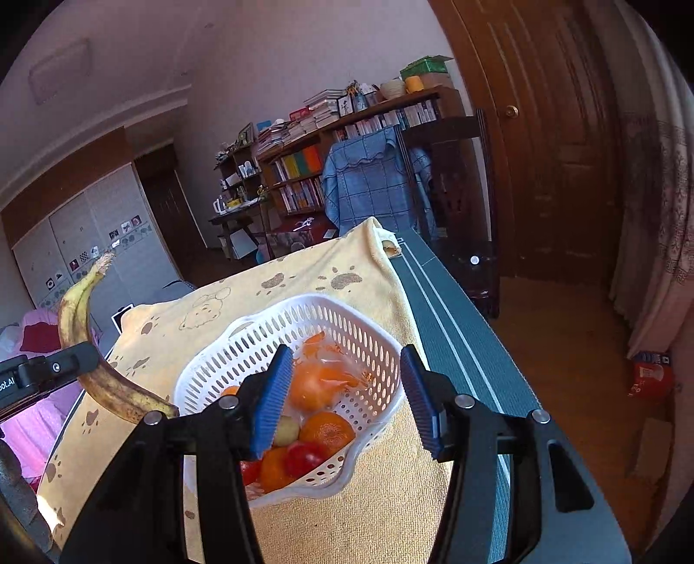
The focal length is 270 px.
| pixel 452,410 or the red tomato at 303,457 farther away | red tomato at 303,457 |
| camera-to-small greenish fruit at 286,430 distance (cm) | 16.3 |
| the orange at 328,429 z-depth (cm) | 16.0 |
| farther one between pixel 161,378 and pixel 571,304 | pixel 571,304 |
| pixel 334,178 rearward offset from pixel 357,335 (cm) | 115.1 |
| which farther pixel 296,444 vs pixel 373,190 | pixel 373,190 |
